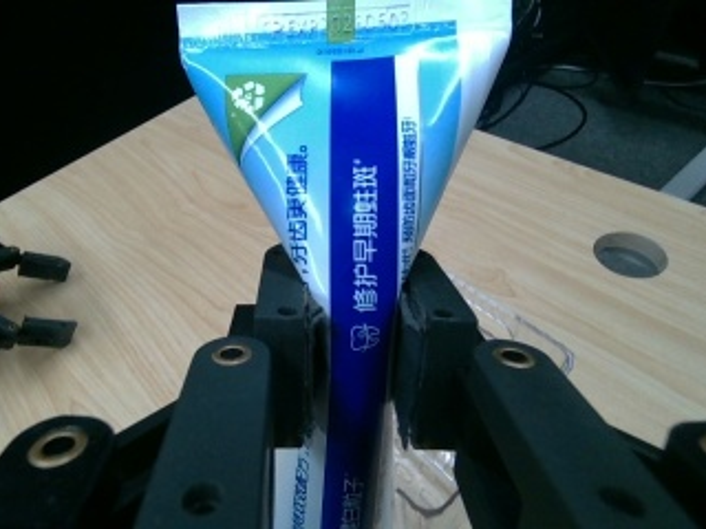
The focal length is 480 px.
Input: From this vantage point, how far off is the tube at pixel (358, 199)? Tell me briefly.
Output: Around 0.085 m.
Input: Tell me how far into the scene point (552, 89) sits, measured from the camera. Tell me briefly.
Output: About 1.693 m.
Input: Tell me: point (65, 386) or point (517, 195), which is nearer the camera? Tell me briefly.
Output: Going with point (65, 386).
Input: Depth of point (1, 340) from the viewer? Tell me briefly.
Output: 0.321 m from the camera.
